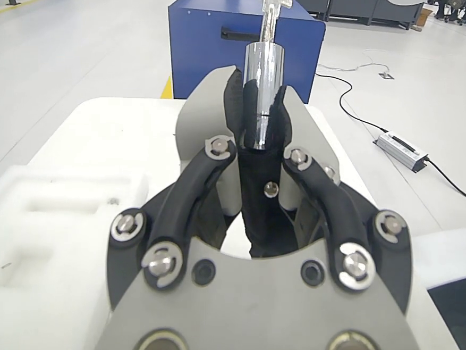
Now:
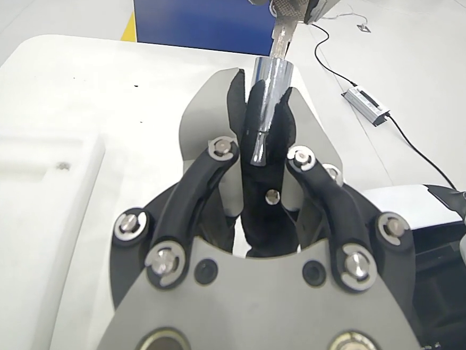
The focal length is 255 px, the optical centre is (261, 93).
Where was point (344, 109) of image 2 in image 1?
[378, 157]
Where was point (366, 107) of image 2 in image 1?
[402, 153]
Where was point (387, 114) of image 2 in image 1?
[425, 159]
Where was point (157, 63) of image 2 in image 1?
hidden
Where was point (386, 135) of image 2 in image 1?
[428, 181]
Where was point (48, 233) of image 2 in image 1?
[98, 259]
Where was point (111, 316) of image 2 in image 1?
hidden
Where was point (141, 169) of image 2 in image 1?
hidden
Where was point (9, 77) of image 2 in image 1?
[67, 132]
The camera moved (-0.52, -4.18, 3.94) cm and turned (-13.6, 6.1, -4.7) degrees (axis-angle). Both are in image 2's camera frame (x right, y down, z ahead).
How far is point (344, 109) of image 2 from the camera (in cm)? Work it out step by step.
Match in image 1: (378, 157)
Lens distortion: small
With the camera's turn undone = (378, 157) rotated by (13.6, -6.1, 4.7) degrees = (341, 101)
Disparity in y = 101 − 109 = -8 px, too small to triangulate
Depth by eye ≈ 155.9 cm
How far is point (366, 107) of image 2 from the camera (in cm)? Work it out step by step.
Match in image 1: (402, 153)
Lens distortion: small
With the camera's turn undone = (402, 153) rotated by (13.6, -6.1, 4.7) degrees = (362, 99)
Disparity in y = 99 − 107 = -8 px, too small to triangulate
Depth by eye ≈ 153.2 cm
